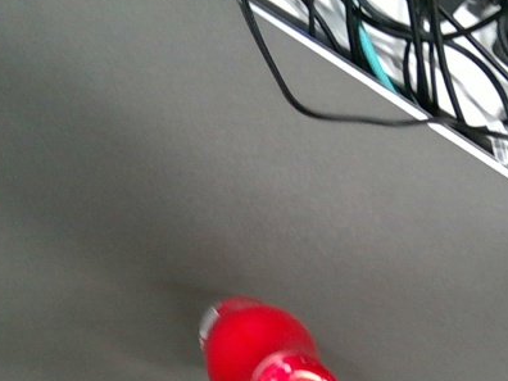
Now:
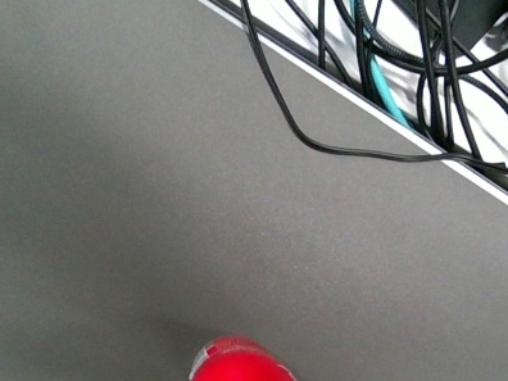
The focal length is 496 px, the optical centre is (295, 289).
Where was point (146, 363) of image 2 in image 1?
[157, 325]
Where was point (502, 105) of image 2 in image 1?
[484, 70]
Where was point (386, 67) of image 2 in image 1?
[374, 34]
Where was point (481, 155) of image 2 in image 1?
[465, 119]
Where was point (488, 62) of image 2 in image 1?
[471, 28]
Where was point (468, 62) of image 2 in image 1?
[453, 28]
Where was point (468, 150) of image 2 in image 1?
[453, 114]
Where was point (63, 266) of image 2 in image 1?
[72, 234]
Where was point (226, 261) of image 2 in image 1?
[228, 225]
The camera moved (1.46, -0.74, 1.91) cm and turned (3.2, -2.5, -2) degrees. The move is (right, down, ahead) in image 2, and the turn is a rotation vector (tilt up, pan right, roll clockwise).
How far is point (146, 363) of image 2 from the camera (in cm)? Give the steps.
Same point in image 1: (157, 325)
Lens distortion: small
Corrected for the turn = (157, 325) rotated by (-3.2, 2.5, 2) degrees = (178, 348)
Parallax in x = 178 − 146 = 32 px
Pixels from centre = 178 − 295 = -117 px
Depth = (focal length × move right − pixels from centre × move ahead) / parallax = (496 × 1.46 − (-117) × 1.91) / 32 = (724.16 − (-223.47)) / 32 = 947.63 / 32 = 29.6 cm
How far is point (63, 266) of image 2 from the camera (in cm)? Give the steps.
Same point in image 1: (72, 234)
Lens distortion: small
Corrected for the turn = (72, 234) rotated by (-3.2, 2.5, 2) degrees = (100, 255)
Parallax in x = 100 − 63 = 37 px
Pixels from centre = 100 − 295 = -195 px
Depth = (focal length × move right − pixels from centre × move ahead) / parallax = (496 × 1.46 − (-195) × 1.91) / 37 = (724.16 − (-372.45)) / 37 = 1096.61 / 37 = 29.6 cm
